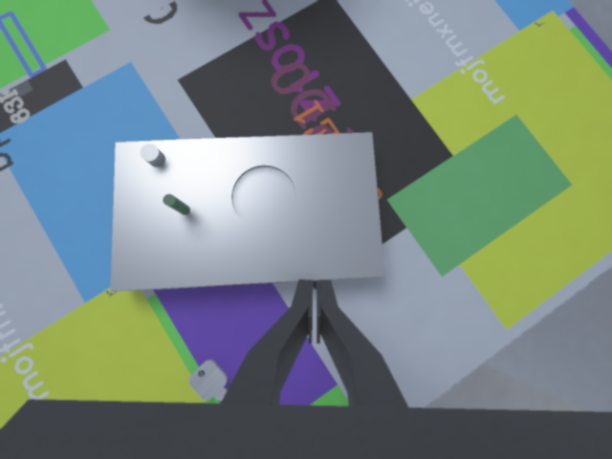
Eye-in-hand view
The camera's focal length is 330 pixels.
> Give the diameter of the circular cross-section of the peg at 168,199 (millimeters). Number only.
6
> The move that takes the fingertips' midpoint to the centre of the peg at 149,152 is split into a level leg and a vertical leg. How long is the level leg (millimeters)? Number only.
118
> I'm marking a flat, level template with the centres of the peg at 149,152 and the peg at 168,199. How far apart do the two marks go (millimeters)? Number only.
35
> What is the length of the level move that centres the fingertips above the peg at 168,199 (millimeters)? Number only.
85
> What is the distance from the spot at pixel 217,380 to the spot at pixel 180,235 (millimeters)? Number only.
88
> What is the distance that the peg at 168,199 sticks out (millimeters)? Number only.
24
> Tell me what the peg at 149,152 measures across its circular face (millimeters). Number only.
10
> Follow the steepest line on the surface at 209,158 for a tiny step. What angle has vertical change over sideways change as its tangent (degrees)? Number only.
0
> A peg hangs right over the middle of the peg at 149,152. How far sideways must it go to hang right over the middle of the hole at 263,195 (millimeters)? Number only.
67
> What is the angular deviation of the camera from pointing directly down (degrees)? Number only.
9
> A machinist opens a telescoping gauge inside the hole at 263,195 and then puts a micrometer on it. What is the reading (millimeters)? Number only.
38
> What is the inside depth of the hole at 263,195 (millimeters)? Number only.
4
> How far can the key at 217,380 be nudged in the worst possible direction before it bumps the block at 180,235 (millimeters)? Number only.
44
